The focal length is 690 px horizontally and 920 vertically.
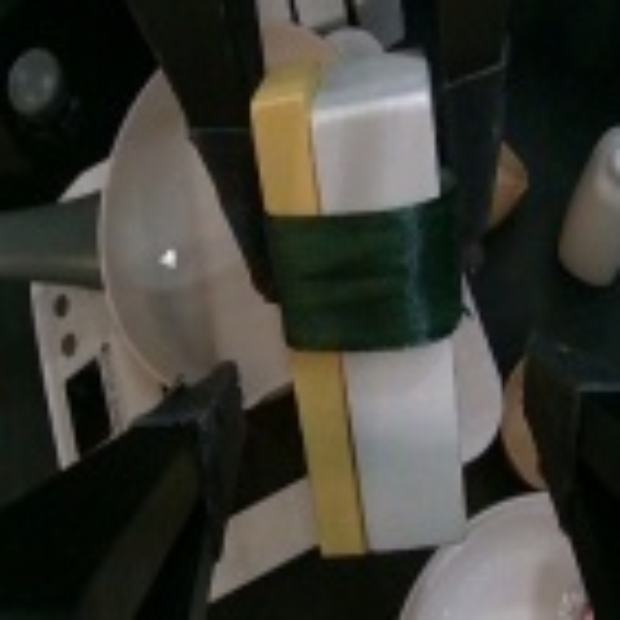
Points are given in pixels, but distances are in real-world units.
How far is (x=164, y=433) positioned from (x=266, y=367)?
0.16m

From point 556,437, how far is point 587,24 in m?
0.26

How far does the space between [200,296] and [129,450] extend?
0.597 ft

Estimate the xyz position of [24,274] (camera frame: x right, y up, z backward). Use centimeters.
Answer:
(-11.3, 1.1, -27.9)

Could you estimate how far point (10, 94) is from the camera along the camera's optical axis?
332 millimetres

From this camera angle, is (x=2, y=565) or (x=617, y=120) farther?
(x=617, y=120)

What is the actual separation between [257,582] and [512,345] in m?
0.14

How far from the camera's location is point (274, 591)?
296 millimetres

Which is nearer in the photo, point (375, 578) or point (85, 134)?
point (375, 578)

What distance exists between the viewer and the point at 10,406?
0.34 meters

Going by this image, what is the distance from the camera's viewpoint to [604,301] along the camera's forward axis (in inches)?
11.84

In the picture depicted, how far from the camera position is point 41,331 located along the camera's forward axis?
12.34 inches

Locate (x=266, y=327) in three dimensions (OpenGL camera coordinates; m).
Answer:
(-0.017, -0.005, -0.279)

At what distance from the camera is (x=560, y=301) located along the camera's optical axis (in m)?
0.30

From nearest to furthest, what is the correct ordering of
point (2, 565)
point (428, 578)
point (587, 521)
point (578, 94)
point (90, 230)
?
point (2, 565), point (587, 521), point (428, 578), point (90, 230), point (578, 94)

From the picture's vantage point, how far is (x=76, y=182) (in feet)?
1.02

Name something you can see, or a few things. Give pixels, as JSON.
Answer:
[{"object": "dark seaweed", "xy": [371, 279]}]

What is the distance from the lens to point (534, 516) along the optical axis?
23.7 cm
